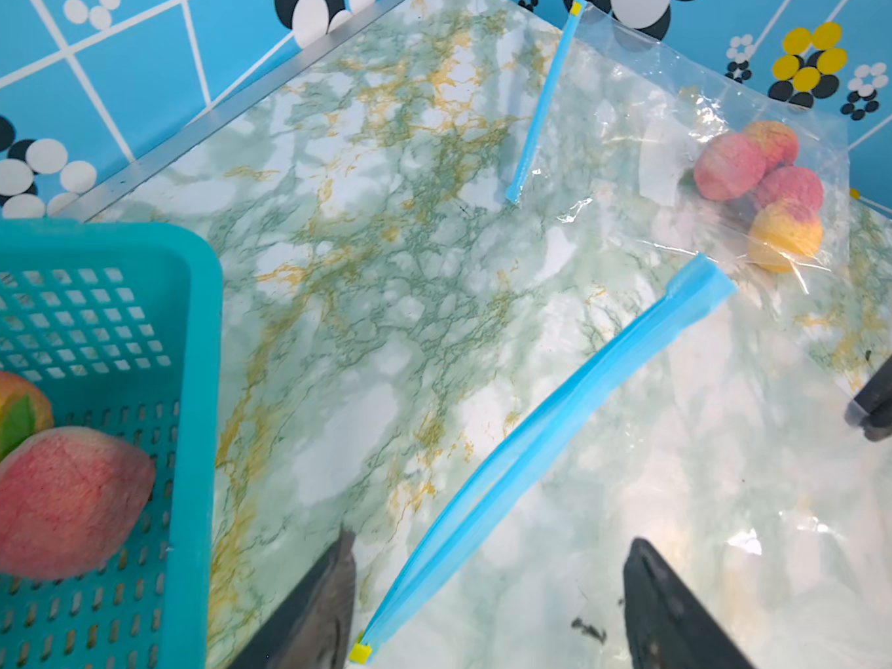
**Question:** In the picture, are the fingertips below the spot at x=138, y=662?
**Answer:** no

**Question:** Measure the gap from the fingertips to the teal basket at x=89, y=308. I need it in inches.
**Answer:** 10.4

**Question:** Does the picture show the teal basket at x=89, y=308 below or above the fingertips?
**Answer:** above

